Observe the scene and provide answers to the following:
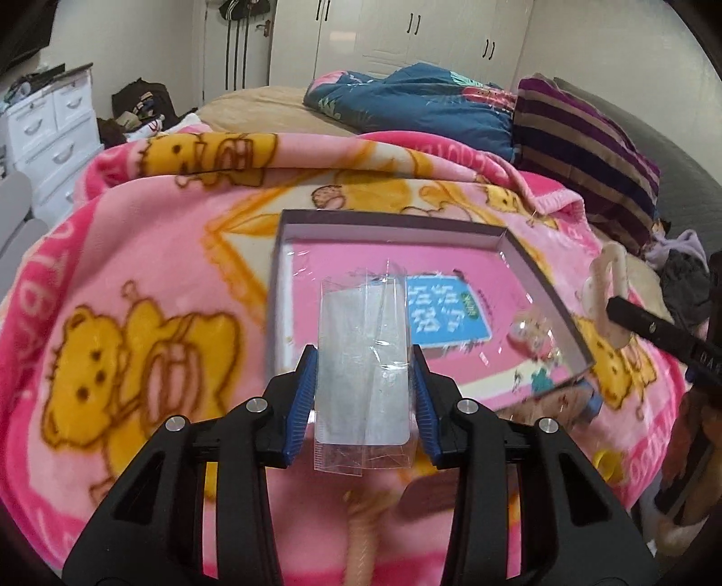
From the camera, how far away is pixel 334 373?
0.357ft

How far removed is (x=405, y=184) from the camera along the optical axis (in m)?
0.438

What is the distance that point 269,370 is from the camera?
16.1 centimetres

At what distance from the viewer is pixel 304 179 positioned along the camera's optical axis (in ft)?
1.307

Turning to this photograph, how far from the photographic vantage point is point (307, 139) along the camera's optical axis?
0.366 m

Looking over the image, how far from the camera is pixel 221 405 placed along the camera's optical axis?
0.170m

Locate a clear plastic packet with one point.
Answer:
[363,360]

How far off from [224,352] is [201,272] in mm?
96

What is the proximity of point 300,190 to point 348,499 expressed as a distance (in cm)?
37.4

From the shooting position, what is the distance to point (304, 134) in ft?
1.216

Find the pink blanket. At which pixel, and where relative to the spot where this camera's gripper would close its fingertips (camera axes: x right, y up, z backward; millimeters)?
(135, 270), offset (-240, 53, -93)

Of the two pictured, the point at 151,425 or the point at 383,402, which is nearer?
the point at 383,402

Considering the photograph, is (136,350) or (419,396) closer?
(419,396)

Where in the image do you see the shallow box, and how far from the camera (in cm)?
[392, 222], 31.6 cm

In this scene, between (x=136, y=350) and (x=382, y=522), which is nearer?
(x=382, y=522)

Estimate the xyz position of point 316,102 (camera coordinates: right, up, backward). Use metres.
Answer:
(-0.145, 0.603, -0.752)

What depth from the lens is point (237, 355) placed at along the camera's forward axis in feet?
0.661

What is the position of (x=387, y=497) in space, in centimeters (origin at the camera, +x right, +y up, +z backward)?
(1.8, -14.1, -14.6)

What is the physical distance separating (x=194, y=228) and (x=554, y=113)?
78.6 centimetres

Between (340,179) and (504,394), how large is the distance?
37.5cm
